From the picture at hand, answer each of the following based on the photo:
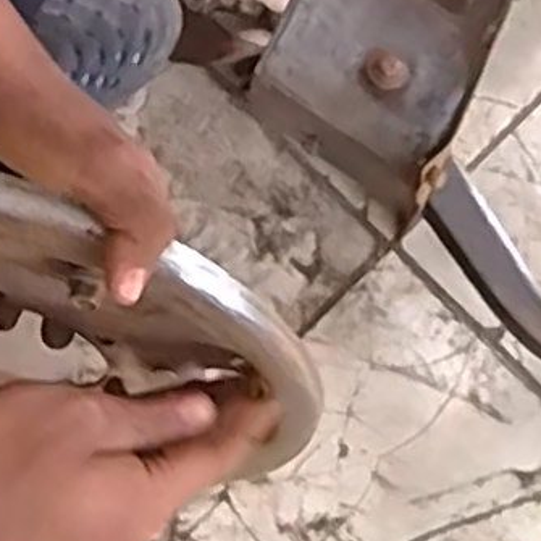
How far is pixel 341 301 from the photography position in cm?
70.2

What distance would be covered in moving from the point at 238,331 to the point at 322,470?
0.269m

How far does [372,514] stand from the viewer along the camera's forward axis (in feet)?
2.194

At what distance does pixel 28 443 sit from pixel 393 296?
37.7cm

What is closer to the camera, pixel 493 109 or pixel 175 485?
pixel 175 485

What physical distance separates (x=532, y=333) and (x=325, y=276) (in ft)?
0.464

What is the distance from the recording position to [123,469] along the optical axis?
393 millimetres

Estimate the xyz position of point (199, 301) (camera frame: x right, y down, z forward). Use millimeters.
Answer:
(-29, 12, 413)

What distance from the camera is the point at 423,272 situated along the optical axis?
2.325ft

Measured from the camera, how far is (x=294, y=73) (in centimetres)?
66.0

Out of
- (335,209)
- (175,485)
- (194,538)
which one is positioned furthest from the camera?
(335,209)

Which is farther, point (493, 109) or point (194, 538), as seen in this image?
point (493, 109)

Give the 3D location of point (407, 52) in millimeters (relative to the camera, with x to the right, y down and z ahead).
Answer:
(90, -144, 671)

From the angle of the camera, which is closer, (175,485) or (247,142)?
(175,485)

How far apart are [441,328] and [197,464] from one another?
326 mm

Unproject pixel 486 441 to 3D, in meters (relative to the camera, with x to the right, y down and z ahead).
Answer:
(0.142, 0.112, 0.688)

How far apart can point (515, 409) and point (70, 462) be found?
39.9cm

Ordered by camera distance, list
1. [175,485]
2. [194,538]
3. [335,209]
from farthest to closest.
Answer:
1. [335,209]
2. [194,538]
3. [175,485]

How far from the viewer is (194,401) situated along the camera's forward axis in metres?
0.431

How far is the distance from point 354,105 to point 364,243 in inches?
4.09

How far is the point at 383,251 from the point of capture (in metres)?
0.713

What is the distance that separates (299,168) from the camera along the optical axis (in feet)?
2.362

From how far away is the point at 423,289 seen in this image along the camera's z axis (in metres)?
0.710
